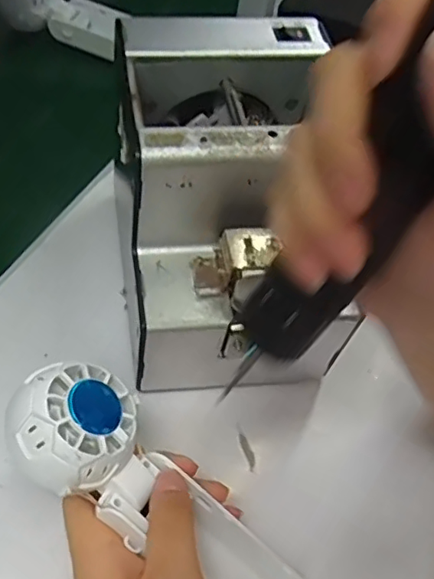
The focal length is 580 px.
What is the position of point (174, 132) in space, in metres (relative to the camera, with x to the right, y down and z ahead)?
(-0.022, -0.078, 0.297)

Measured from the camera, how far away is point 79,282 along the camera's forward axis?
0.392 metres

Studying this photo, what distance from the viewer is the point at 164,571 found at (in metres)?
0.235

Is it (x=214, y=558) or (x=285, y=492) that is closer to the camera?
(x=214, y=558)

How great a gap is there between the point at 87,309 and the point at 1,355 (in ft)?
0.211

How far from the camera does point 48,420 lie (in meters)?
0.246

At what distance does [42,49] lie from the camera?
0.613 meters

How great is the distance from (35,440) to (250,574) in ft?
0.451

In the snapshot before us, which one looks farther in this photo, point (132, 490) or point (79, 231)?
point (79, 231)

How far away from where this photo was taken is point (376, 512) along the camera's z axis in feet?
1.153

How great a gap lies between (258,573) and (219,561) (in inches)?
0.85

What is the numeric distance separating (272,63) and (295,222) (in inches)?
7.30

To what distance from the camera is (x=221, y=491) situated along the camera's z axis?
291mm

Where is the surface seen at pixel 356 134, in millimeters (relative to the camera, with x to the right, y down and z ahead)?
(43, -48, 192)

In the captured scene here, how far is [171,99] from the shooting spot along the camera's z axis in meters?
0.358

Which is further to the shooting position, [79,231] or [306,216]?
[79,231]

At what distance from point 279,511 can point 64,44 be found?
0.507 meters

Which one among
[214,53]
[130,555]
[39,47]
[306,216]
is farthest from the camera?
[39,47]

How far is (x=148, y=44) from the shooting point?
13.20 inches

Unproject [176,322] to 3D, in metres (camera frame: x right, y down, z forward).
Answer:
(-0.022, 0.018, 0.310)

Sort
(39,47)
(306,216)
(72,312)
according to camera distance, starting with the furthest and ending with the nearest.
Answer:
(39,47), (72,312), (306,216)

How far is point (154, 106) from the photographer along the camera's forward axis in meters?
0.358

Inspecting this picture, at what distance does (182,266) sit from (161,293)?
0.024 metres
